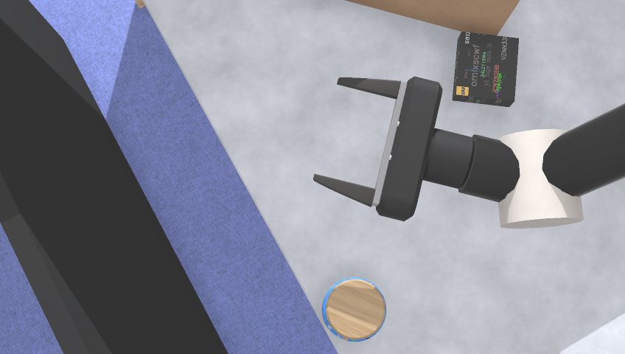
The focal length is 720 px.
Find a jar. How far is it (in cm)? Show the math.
Position in the image: (354, 310)
Endpoints: (332, 287), (376, 332)
Size in the image = sqrt((376 - 332)^2 + (332 - 287)^2) = 63 px
Physical size: about 6.3 cm
Distance from the camera = focal length * physical size / size in the image = 720 * 6.3 / 63 = 72.0 cm
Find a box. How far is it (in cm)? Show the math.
Position in the image: (486, 69)
Endpoints: (483, 103), (489, 34)
Size in the image = sqrt((489 - 483)^2 + (103 - 34)^2) = 69 px
Physical size: about 8.4 cm
Distance from the camera = focal length * physical size / size in the image = 720 * 8.4 / 69 = 87.7 cm
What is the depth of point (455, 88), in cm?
86.6
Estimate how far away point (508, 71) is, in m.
0.86
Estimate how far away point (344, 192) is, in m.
0.70
